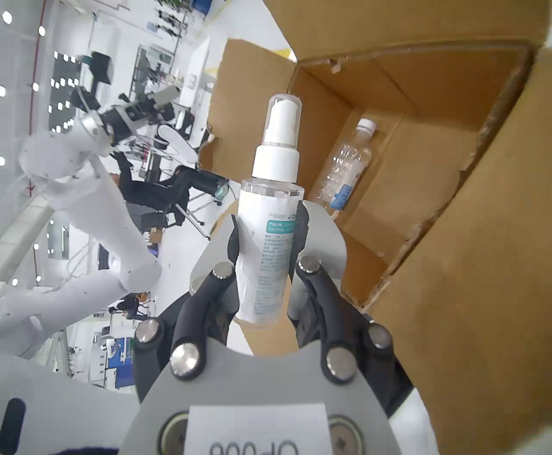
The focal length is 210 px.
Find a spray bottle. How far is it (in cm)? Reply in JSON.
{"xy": [271, 196], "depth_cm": 11.3}
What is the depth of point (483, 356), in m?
0.098
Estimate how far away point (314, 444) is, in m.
0.043
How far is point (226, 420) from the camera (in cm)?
4.6
